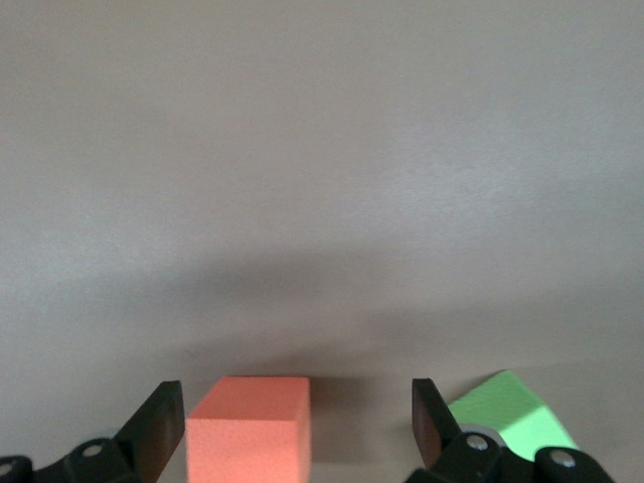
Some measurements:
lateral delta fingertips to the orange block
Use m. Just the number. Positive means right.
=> -0.03
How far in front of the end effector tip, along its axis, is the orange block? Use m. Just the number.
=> 0.04
